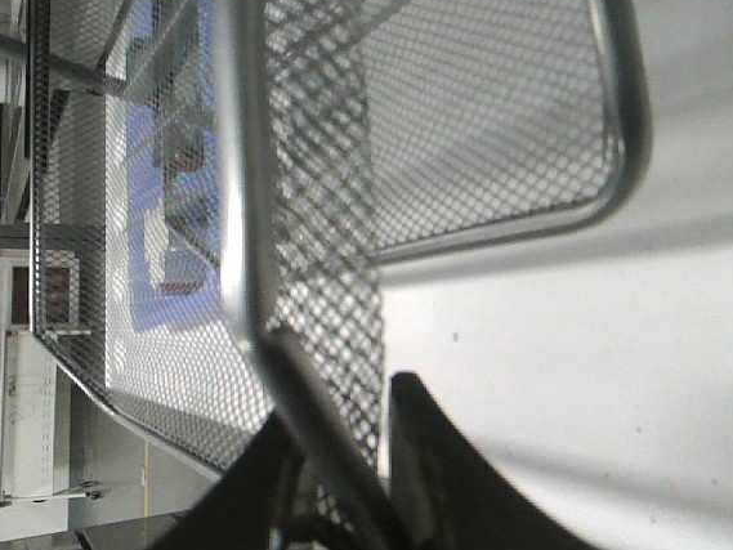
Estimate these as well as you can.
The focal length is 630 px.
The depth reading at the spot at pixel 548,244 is 19 centimeters.
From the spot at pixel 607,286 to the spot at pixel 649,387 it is 3 centimeters.
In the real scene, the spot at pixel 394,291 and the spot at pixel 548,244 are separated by 8 centimeters, point to point.
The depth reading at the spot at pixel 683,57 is 15 centimeters.
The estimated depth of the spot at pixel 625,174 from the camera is 17 centimeters.
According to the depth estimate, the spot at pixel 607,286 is 17 centimeters from the camera.
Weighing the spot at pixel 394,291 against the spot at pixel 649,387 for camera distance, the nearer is the spot at pixel 649,387.
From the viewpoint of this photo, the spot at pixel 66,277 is 28 centimeters away.
